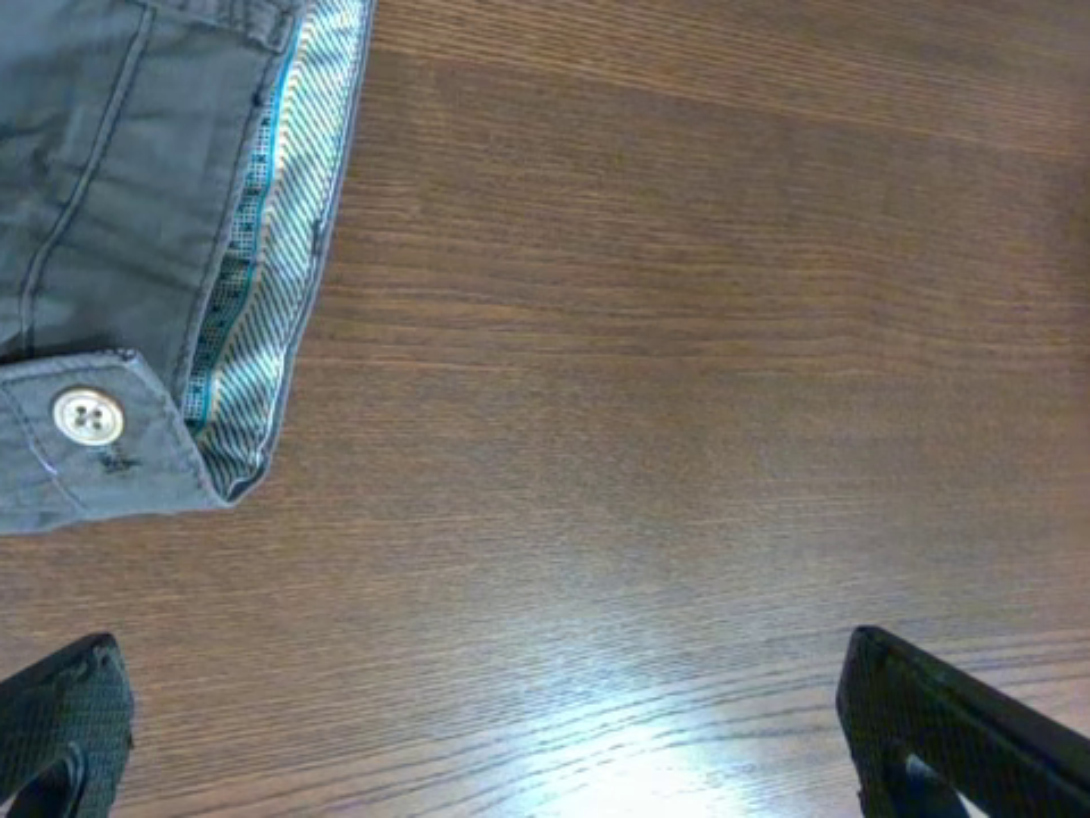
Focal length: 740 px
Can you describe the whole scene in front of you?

A brown wood-grain surface fills most of the view, with a bright reflection near the bottom. A grey piece of clothing with visible seams, a pale four-hole button and striped trim lies at the upper left. Two dark gripper fingers reach in from the lower corners.

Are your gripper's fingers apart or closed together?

The fingers are spread apart.

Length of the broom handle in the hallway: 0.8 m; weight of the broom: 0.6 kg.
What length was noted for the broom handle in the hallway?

0.8 m

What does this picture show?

It shows part of a grey garment with a pale button and a striped inner trim, lying on a brown wood-grain surface with dark gripper fingers at the bottom corners.

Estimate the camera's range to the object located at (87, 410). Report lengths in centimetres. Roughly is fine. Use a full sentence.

The object located at (87, 410) is at a depth of 17 cm.

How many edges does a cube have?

12 edges

